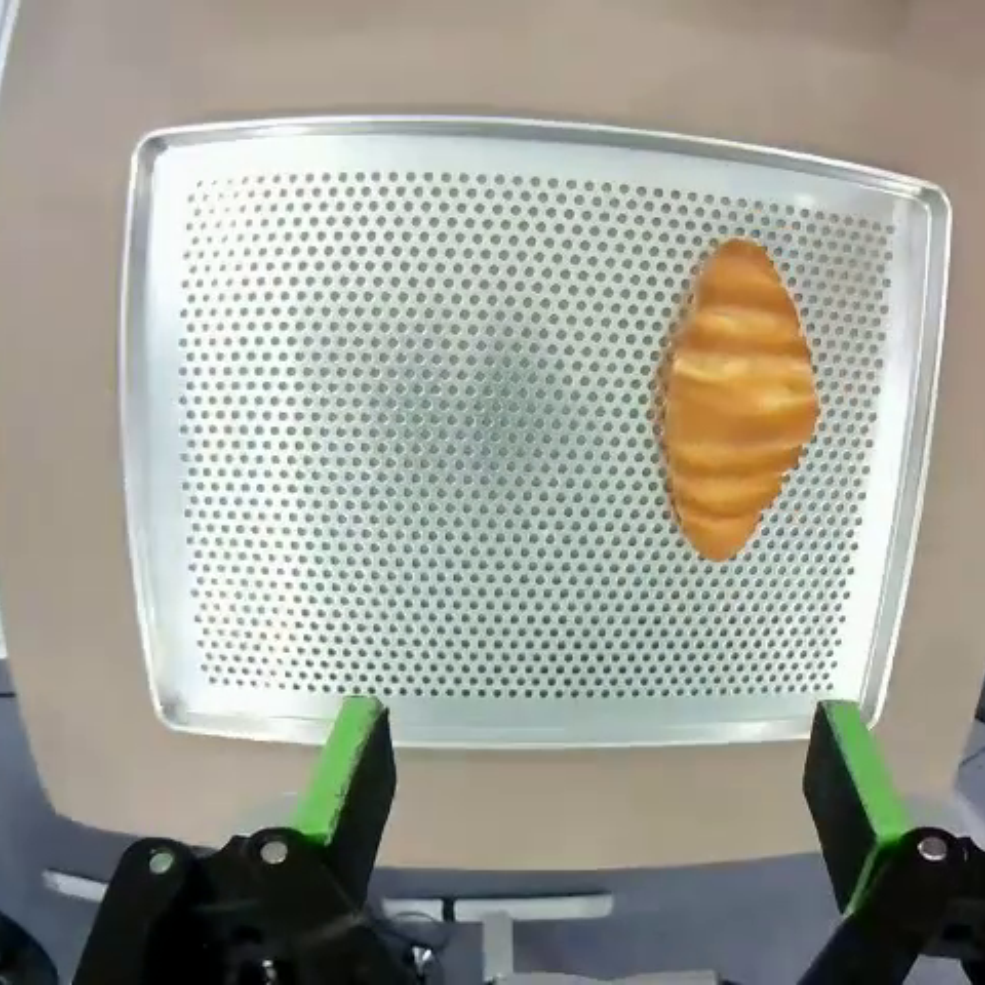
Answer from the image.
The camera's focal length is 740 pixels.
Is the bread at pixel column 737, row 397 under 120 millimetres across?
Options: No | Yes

Yes

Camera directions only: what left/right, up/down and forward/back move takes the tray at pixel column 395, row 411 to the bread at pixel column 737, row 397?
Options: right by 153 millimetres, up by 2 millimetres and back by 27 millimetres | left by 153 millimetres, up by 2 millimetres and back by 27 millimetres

right by 153 millimetres, up by 2 millimetres and back by 27 millimetres

